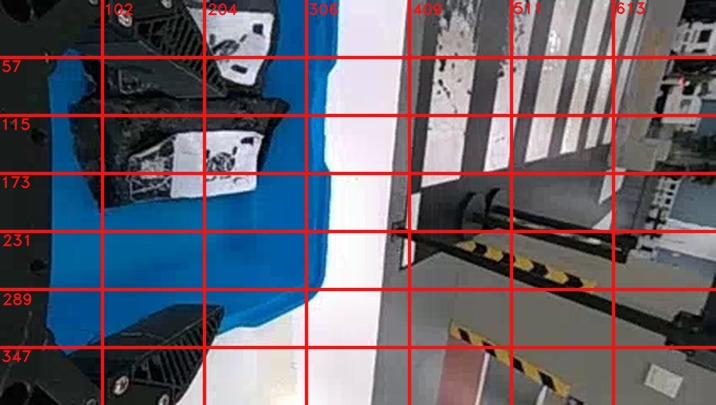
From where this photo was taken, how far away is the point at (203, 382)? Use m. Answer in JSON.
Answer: {"answer_m": 0.4}
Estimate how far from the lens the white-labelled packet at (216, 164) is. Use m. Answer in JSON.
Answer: {"answer_m": 0.3}
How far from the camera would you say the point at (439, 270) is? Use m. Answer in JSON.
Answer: {"answer_m": 2.3}
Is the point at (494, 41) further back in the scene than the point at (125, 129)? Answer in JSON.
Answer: {"answer": true}
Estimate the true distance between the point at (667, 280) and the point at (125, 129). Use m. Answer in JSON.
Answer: {"answer_m": 2.7}
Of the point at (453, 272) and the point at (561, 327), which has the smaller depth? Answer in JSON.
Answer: {"answer": "point at (561, 327)"}
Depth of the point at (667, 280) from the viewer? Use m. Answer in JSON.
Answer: {"answer_m": 2.1}
